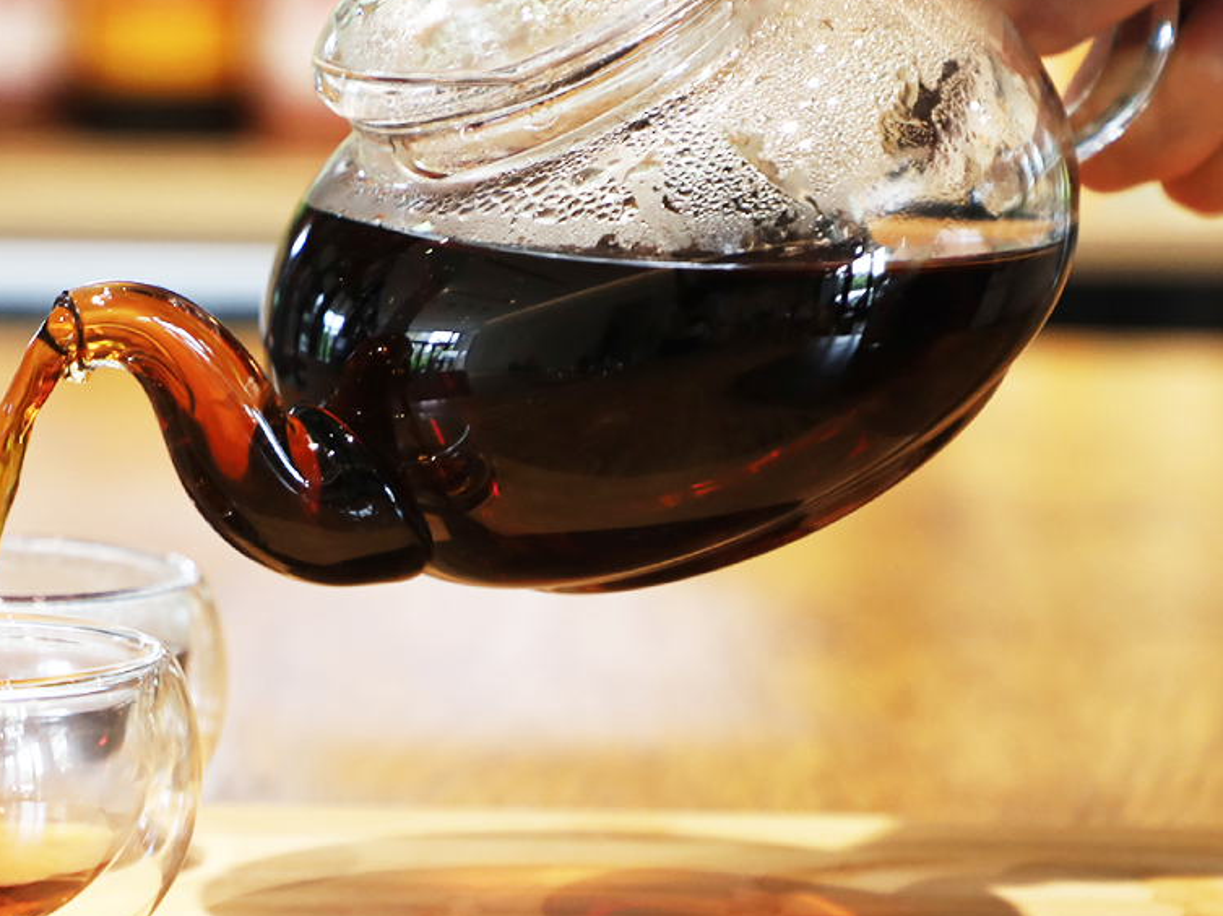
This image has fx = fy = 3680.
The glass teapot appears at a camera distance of 57.9 centimetres.
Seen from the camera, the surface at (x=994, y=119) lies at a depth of 59.6 centimetres.
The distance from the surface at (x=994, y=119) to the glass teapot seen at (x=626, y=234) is 6.6 centimetres.
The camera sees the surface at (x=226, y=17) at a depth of 120.9 centimetres.
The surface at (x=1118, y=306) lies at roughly 139.1 centimetres from the camera.
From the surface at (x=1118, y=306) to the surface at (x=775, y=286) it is 83.6 centimetres.
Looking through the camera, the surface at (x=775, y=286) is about 58.2 centimetres away.
